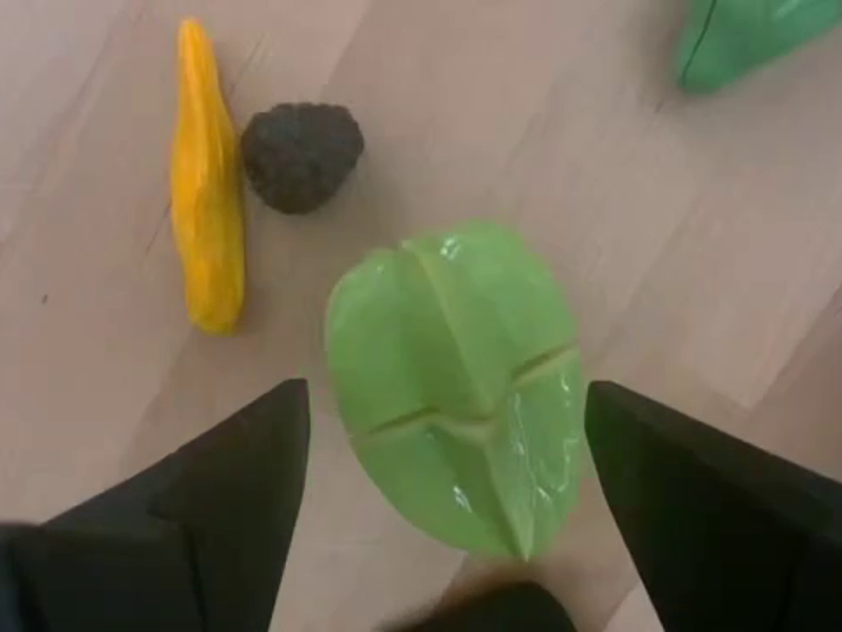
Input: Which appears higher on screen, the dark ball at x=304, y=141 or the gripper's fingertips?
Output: The dark ball at x=304, y=141
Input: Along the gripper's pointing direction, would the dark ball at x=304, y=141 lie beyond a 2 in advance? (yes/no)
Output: No
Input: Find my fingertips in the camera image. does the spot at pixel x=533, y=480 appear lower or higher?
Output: Lower
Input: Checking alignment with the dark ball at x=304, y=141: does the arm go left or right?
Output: Left
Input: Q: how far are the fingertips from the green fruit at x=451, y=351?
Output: 1.3 cm
